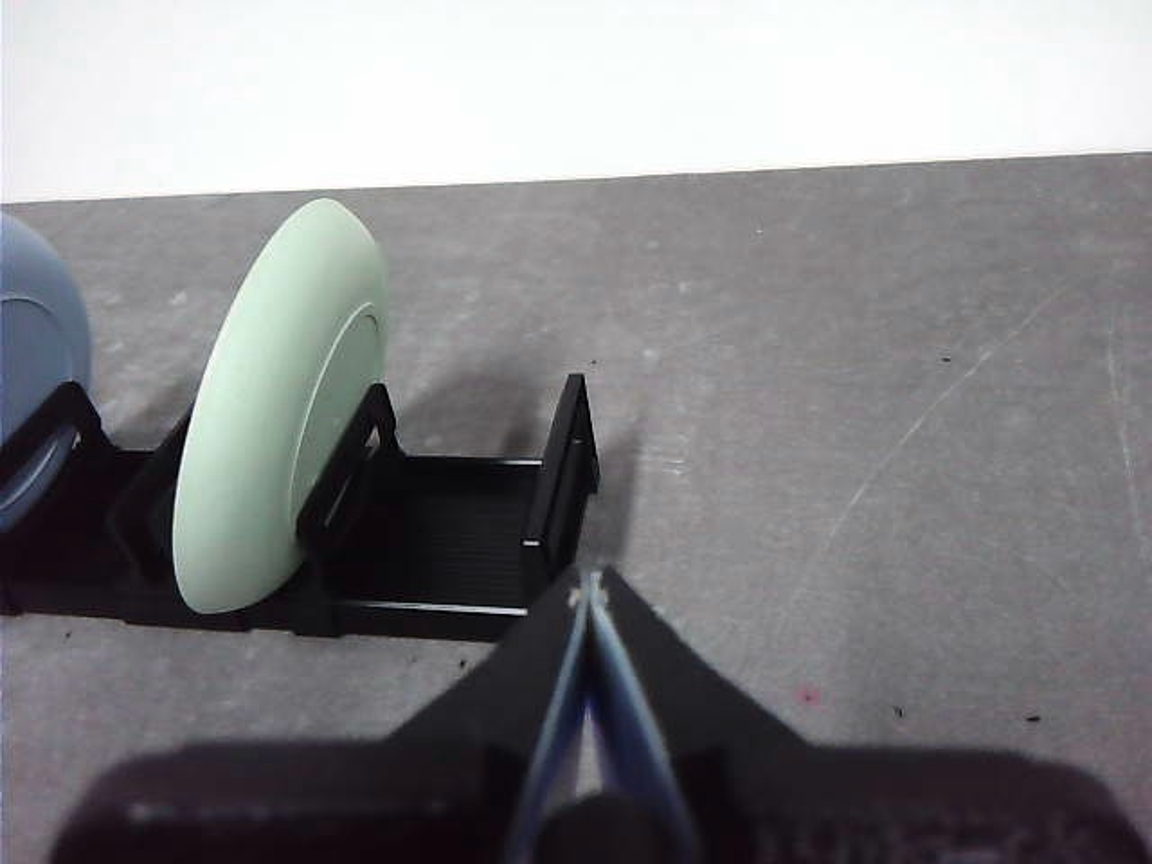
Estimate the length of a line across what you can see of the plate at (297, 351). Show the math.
Physical size ≈ 17.9 cm
Edge pixels: (190, 606), (358, 221)
Size in pixels = √((358 − 190)² + (606 − 221)²) = 420 px
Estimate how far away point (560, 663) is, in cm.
9.6
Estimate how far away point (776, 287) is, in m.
0.599
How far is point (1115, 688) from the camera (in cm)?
34.3
